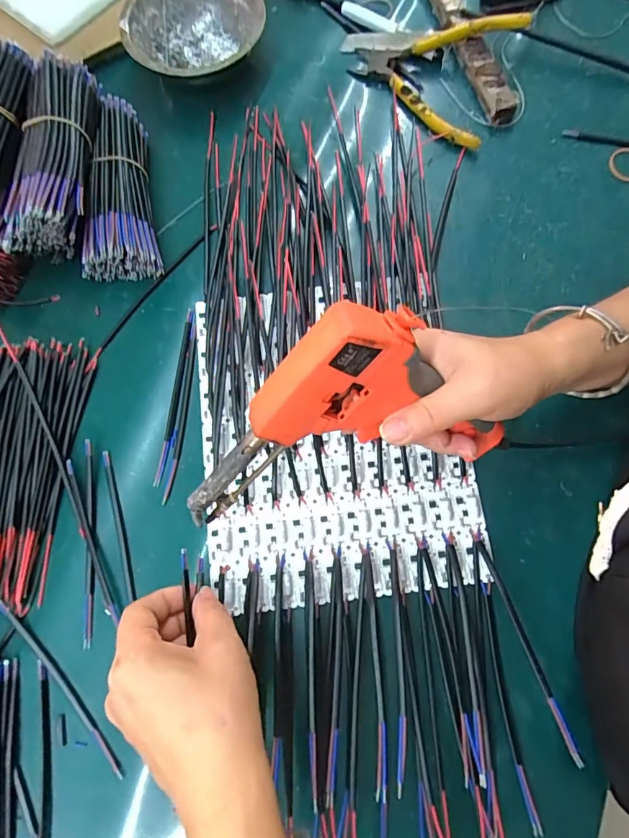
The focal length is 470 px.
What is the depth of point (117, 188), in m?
0.368
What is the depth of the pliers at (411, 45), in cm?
43.4
